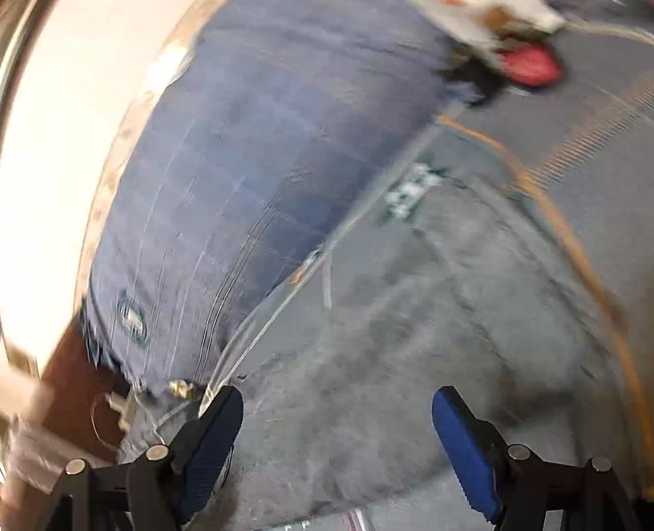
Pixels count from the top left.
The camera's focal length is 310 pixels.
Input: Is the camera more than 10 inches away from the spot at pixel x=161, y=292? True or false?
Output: true
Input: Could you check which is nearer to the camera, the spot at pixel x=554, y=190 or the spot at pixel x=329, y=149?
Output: the spot at pixel x=554, y=190
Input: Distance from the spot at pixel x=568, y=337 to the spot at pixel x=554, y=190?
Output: 3.8 inches
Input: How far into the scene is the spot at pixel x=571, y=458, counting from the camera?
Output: 3.2 inches
